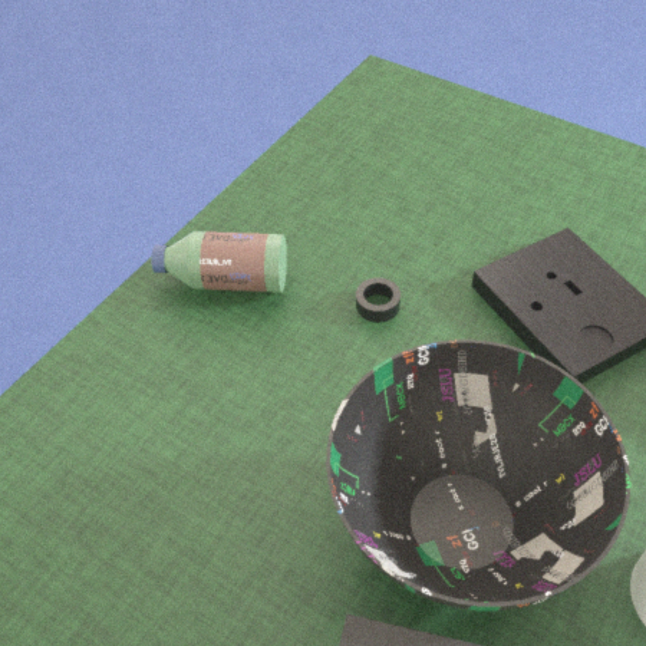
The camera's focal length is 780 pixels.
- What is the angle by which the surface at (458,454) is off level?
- 47 deg
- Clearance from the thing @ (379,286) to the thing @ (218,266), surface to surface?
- 80 mm
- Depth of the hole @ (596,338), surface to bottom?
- 4 mm
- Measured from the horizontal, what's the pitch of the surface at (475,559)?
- 1 deg
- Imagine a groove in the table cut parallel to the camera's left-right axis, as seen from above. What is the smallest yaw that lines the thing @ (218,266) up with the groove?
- 5 deg
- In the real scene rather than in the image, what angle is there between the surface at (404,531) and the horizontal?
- 46 deg
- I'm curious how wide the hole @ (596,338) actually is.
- 34 mm
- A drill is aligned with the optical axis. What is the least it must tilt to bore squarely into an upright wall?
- 50 deg
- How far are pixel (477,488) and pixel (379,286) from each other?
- 251 mm
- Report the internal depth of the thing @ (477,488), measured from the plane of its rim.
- 110 mm
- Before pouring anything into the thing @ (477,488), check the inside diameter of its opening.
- 223 mm
